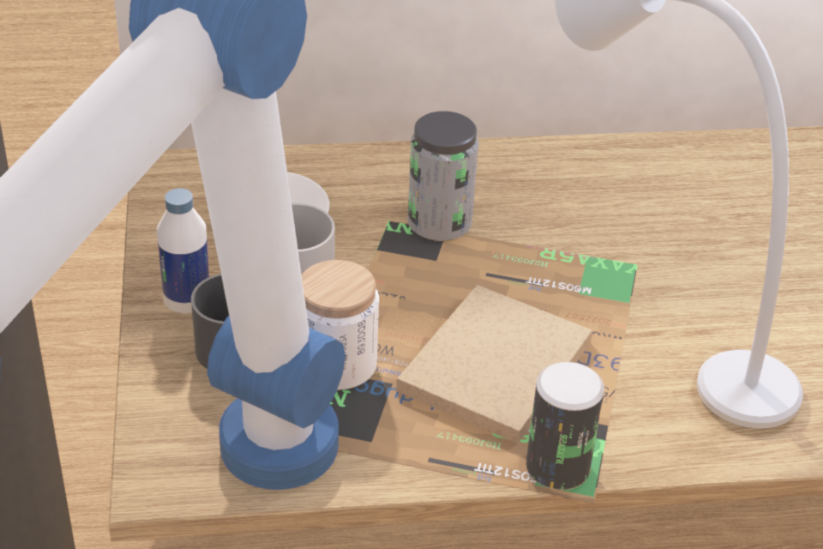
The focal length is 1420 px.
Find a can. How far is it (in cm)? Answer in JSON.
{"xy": [564, 425], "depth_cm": 137.1}
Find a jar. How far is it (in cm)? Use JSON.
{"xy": [442, 175], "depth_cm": 166.7}
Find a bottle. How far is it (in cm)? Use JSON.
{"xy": [181, 250], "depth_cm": 156.1}
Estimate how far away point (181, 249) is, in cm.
156.0
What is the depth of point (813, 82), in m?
2.058
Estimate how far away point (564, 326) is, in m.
1.595
